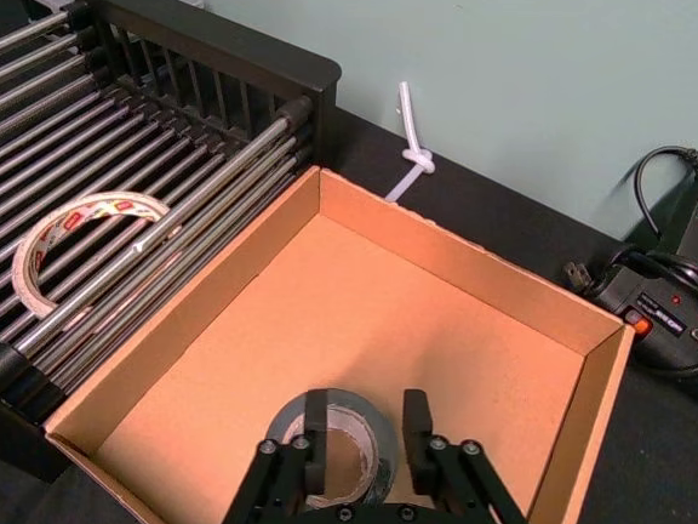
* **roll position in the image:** (x=344, y=403)
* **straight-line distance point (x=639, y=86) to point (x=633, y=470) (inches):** 8
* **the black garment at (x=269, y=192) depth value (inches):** not in this picture
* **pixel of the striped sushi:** can't see any striped sushi
